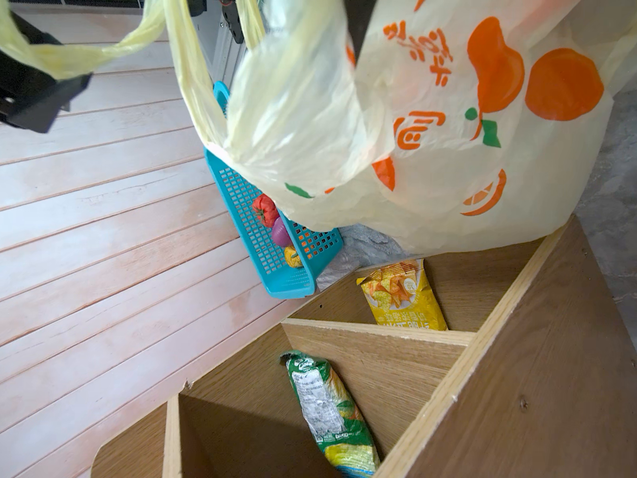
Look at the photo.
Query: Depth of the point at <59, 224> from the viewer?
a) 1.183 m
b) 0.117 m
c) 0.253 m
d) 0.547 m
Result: d)
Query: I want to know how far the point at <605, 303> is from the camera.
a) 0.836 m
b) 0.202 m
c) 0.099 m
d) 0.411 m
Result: b)
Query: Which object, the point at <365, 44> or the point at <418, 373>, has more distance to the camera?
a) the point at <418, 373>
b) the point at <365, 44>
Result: a)
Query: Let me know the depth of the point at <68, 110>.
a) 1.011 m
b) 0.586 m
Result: b)
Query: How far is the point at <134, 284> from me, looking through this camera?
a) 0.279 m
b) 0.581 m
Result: b)
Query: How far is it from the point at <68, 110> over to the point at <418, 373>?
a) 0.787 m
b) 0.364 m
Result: a)
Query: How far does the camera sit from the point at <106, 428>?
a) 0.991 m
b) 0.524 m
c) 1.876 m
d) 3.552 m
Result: b)
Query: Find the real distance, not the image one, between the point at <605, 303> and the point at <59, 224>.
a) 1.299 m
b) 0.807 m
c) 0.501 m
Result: b)
